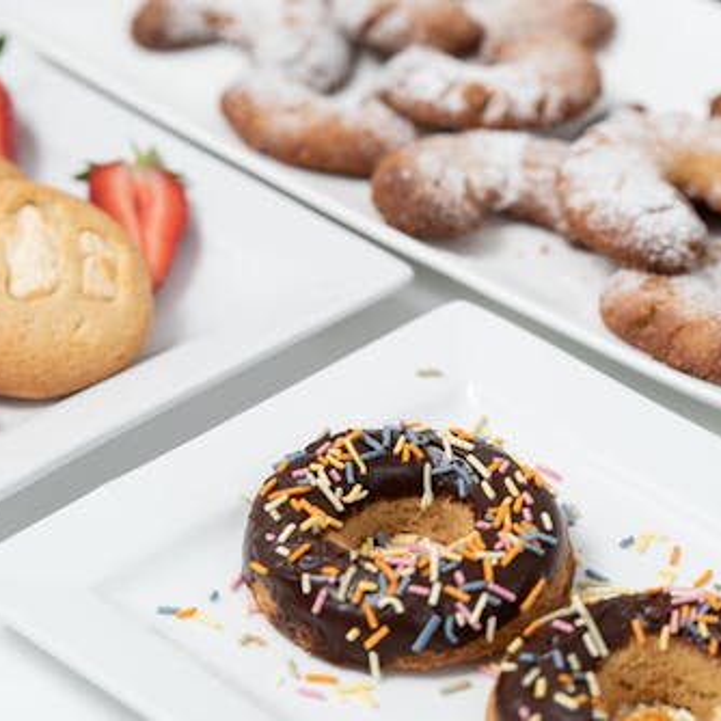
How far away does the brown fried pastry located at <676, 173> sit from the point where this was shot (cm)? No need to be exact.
That's 69 centimeters.

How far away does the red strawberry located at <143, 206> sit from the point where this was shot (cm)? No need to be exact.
That's 69 centimeters.

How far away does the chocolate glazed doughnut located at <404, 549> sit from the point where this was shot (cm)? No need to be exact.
That's 56 centimeters.

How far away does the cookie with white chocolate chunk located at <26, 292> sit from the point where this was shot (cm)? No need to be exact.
That's 62 centimeters.

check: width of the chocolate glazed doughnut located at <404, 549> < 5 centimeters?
No

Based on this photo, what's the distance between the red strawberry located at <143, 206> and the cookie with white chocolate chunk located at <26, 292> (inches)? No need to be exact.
That's roughly 3 inches.

